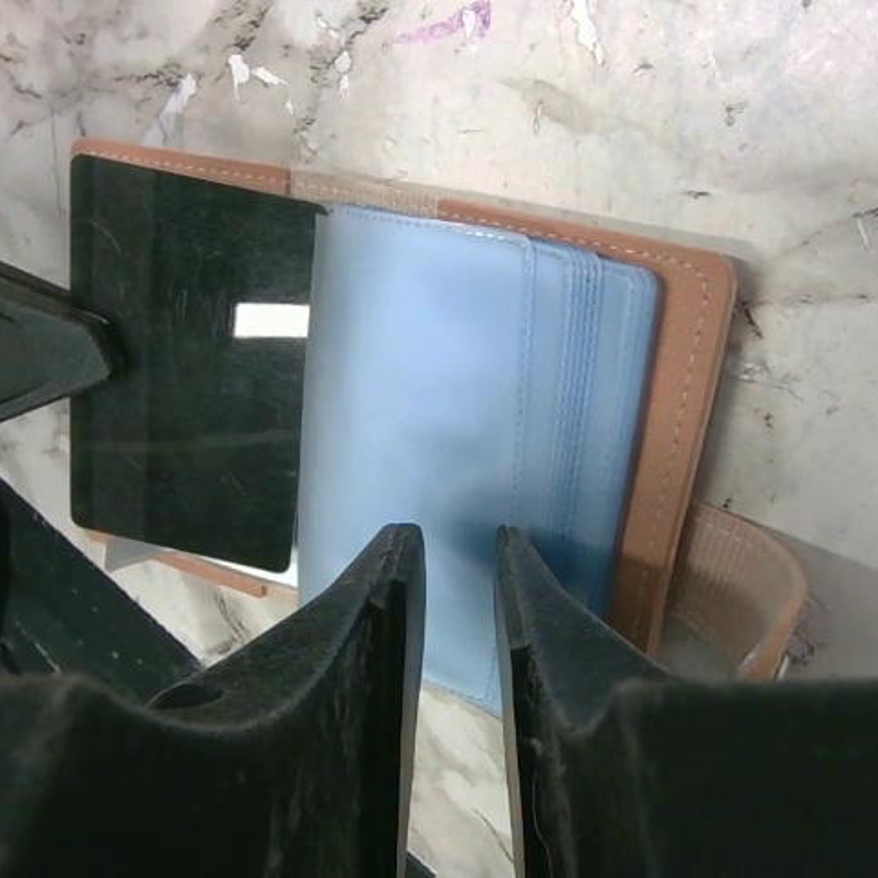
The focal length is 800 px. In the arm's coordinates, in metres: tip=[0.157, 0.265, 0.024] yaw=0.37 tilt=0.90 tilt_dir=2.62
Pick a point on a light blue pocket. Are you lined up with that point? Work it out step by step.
Light blue pocket: at (478, 324)
Spot straight below the gripper: (471, 539)
Offset right in the image ≈ 0.005 m
Offset up in the image ≈ 0.041 m
Image right, in the arm's axes = (cos(yaw), sin(yaw)) = (cos(0.37), sin(0.37)) = (0.932, 0.362)
Image up, in the arm's axes = (-sin(yaw), cos(yaw)) = (-0.362, 0.932)
Move = offset right × image right + offset up × image up = 0.005 × (0.932, 0.362) + 0.041 × (-0.362, 0.932) = (-0.010, 0.040) m
Goal = tip + move = (0.157, 0.265) + (-0.010, 0.040) = (0.147, 0.305) m
Distance to move = √((-0.010)² + 0.040²) = 0.041 m
Lined up (within 0.02 m)? 0.041 ≥ 0.02, so no
